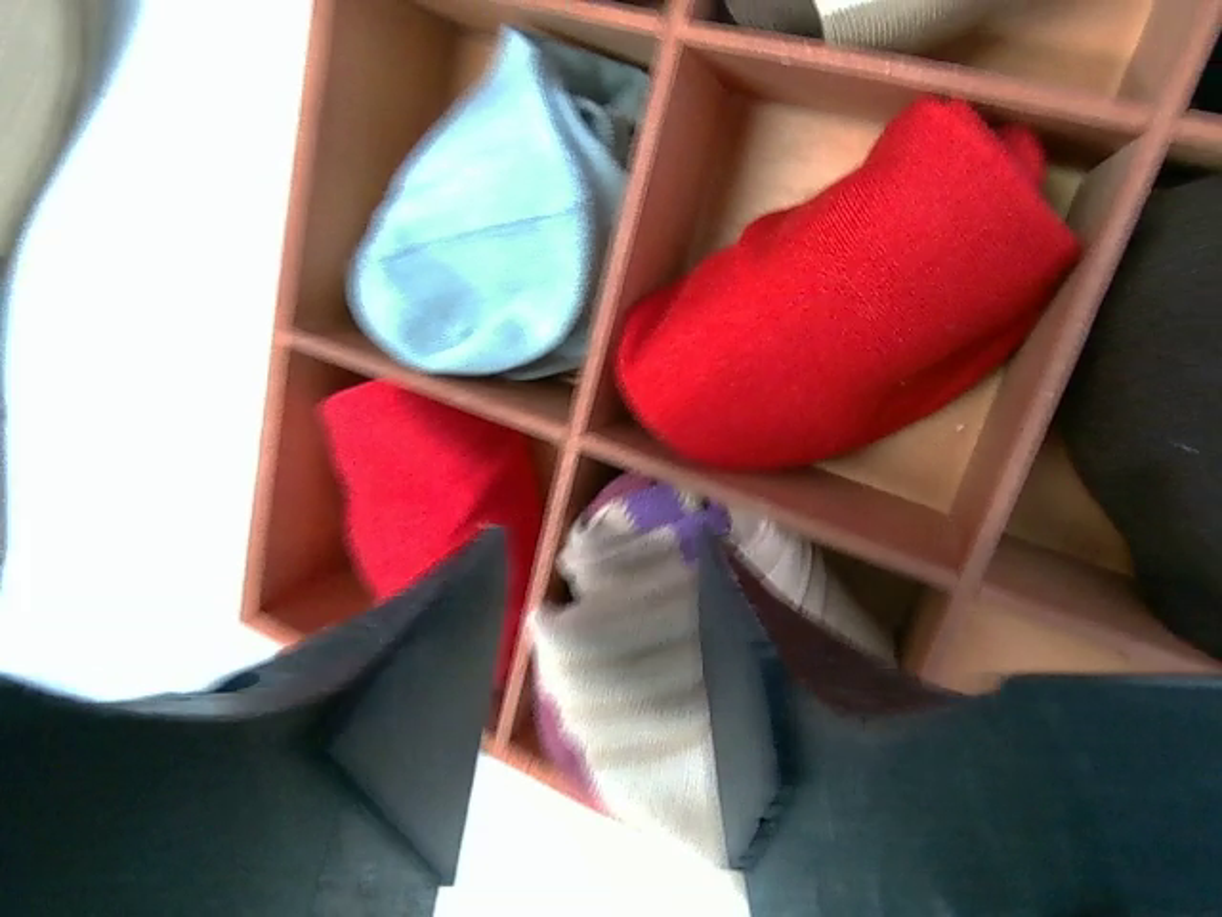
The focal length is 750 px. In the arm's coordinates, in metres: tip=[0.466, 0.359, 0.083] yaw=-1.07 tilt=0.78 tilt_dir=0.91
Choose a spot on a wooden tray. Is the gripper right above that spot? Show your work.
Wooden tray: at (715, 132)
Where the gripper would land: (616, 536)
Offset right in the image ≈ 0.012 m
Offset up in the image ≈ 0.085 m
Image right, in the arm's axes = (cos(yaw), sin(yaw)) = (cos(-1.07), sin(-1.07)) = (0.480, -0.877)
Image up, in the arm's axes = (-sin(yaw), cos(yaw)) = (0.877, 0.480)
Move = offset right × image right + offset up × image up = 0.012 × (0.480, -0.877) + 0.085 × (0.877, 0.480) = (0.080, 0.030) m
New position = tip + move = (0.466, 0.359) + (0.080, 0.030) = (0.546, 0.389) m
Length of the move = √(0.080² + 0.030²) = 0.085 m
Lined up (within 0.02 m)? 0.085 ≥ 0.02, so no
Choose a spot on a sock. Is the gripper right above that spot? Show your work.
Sock: at (863, 304)
Where the gripper would land: (616, 536)
Offset right in the image ≈ 0.047 m
Offset up in the image ≈ 0.046 m
Image right, in the arm's axes = (cos(yaw), sin(yaw)) = (cos(-1.07), sin(-1.07)) = (0.480, -0.877)
Image up, in the arm's axes = (-sin(yaw), cos(yaw)) = (0.877, 0.480)
Move = offset right × image right + offset up × image up = 0.047 × (0.480, -0.877) + 0.046 × (0.877, 0.480) = (0.063, -0.019) m
New position = tip + move = (0.466, 0.359) + (0.063, -0.019) = (0.529, 0.340) m
Length of the move = √(0.063² + (-0.019)²) = 0.066 m
Lined up (within 0.02 m)? 0.066 ≥ 0.02, so no
